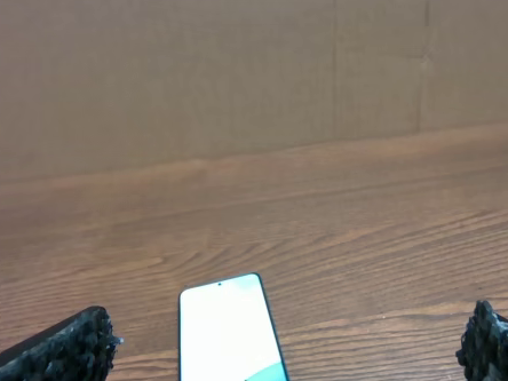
Viewed through the wrist-mounted camera, the phone is displaced vertically from the gripper's boresight by 15.4 centimeters down.
To line up with the phone, the gripper must shift left.
Along the tool axis, the phone sits beyond the tool tip by 11.8 centimeters.
